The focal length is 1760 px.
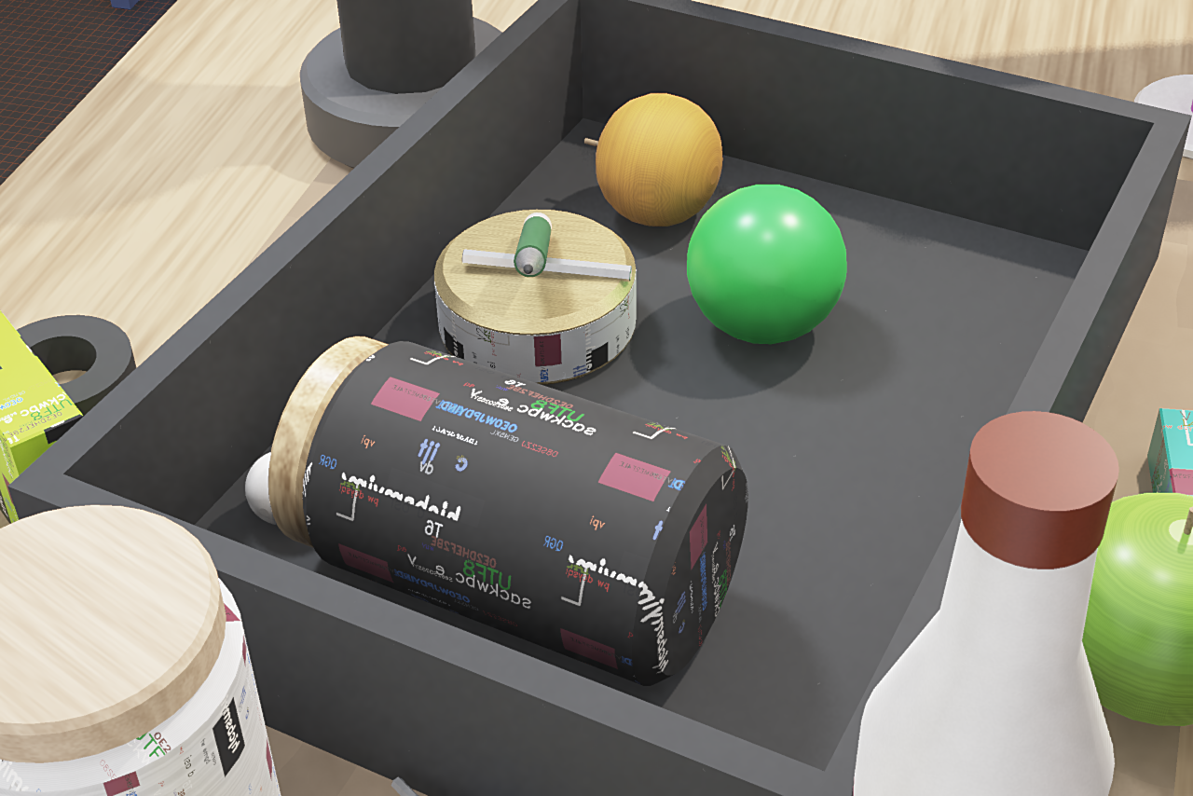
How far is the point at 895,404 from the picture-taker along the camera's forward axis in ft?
2.360

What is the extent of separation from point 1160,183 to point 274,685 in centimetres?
40.4

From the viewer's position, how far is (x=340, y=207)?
70.7 cm

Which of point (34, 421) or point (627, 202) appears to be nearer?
point (34, 421)

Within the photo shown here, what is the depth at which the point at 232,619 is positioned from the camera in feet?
1.568

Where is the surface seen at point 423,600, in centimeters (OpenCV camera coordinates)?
(-6.1, 7.1, 61.9)

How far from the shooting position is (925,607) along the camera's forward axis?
0.540 meters

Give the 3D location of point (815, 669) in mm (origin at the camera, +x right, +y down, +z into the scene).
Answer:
(77, 95, 615)

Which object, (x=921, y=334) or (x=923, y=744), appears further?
(x=921, y=334)

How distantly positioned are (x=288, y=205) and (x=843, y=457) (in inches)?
12.13

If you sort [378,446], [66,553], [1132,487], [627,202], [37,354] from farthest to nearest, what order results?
[627,202] > [37,354] > [1132,487] > [378,446] > [66,553]

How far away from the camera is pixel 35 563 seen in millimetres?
470

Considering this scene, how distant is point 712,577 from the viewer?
60.4 centimetres

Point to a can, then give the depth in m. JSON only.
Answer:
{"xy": [540, 308], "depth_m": 0.715}

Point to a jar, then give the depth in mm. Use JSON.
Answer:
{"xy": [511, 503], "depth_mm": 573}

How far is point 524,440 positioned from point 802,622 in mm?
128

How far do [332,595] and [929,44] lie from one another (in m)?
0.539

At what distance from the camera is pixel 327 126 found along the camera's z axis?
850 millimetres

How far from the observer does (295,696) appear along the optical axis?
1.911ft
